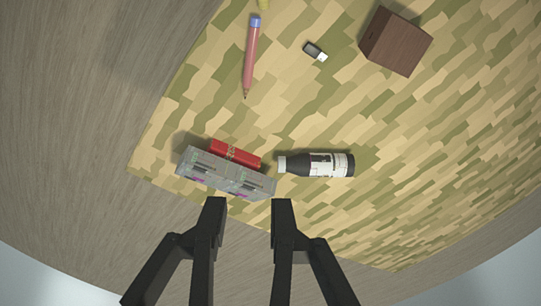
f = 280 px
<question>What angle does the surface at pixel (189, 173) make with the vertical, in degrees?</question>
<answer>65 deg</answer>
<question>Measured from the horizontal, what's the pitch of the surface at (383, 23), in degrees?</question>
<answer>89 deg</answer>
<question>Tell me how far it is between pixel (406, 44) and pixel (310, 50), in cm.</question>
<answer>13.2 cm</answer>
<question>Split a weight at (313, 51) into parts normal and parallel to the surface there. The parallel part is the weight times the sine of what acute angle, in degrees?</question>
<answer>0 deg</answer>
